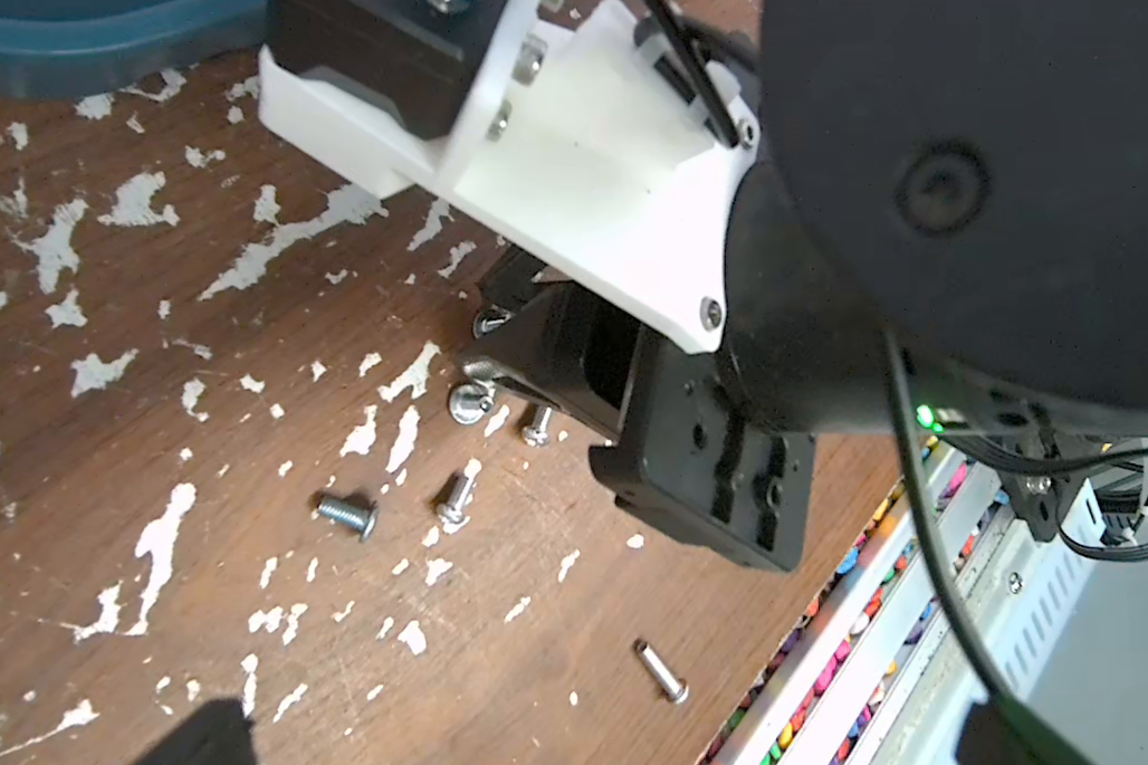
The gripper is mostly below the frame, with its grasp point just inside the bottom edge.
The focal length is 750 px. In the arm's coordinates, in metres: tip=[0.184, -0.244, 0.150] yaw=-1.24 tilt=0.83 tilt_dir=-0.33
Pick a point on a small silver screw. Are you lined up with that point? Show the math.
Small silver screw: at (338, 509)
Spot straight below the gripper: (325, 576)
Offset right in the picture ≈ 0.002 m
Offset up in the picture ≈ 0.017 m
Picture right, in the arm's axes = (cos(yaw), sin(yaw)) = (cos(-1.24), sin(-1.24)) = (0.325, -0.946)
Picture up, in the arm's axes = (-sin(yaw), cos(yaw)) = (0.946, 0.325)
Move = offset right × picture right + offset up × picture up = 0.002 × (0.325, -0.946) + 0.017 × (0.946, 0.325) = (0.017, 0.004) m
Goal = tip + move = (0.184, -0.244) + (0.017, 0.004) = (0.201, -0.240) m
Distance to move = √(0.017² + 0.004²) = 0.017 m
Lined up (within 0.02 m)? 0.017 < 0.02, so yes
